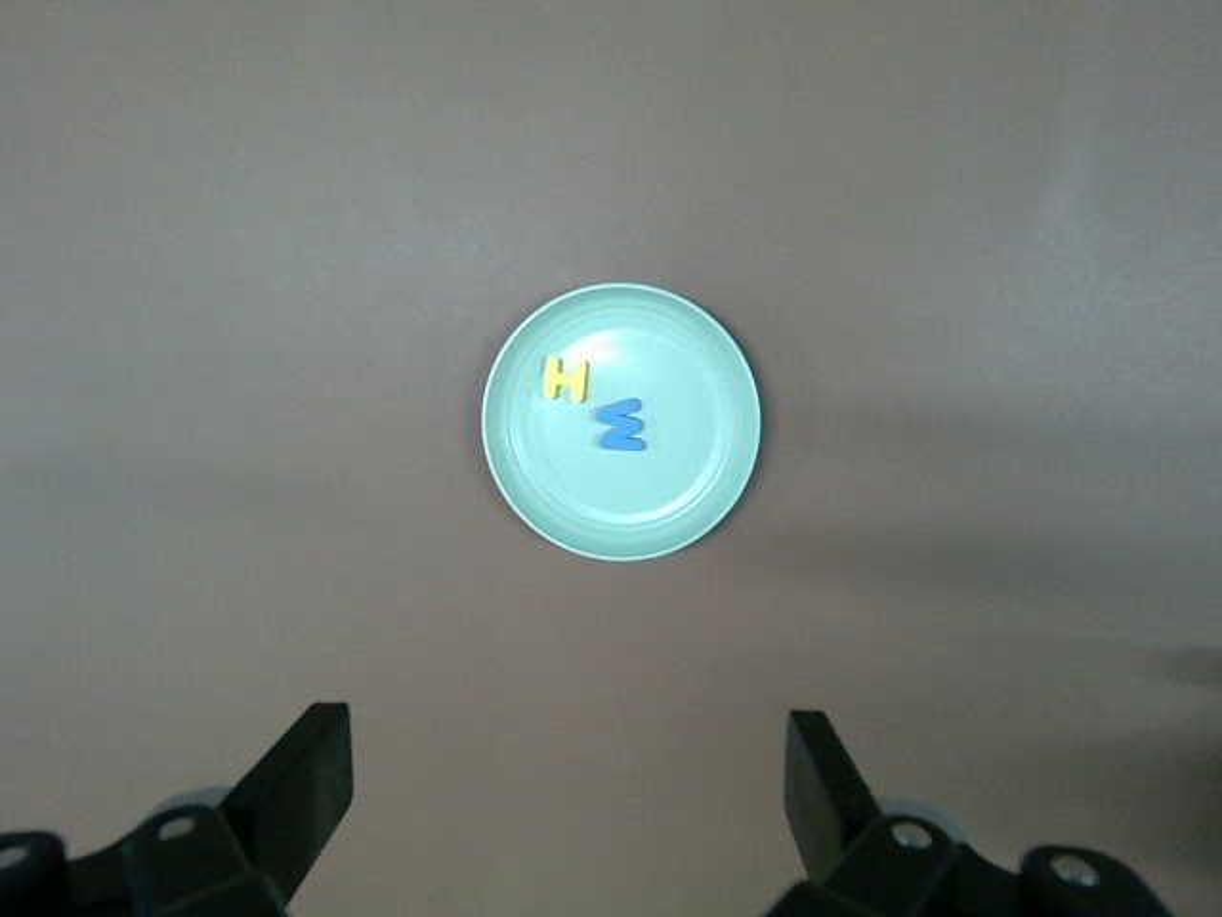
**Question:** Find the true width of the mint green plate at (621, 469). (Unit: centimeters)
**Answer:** 19.9 cm

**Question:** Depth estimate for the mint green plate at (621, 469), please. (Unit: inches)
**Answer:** 21.8 in

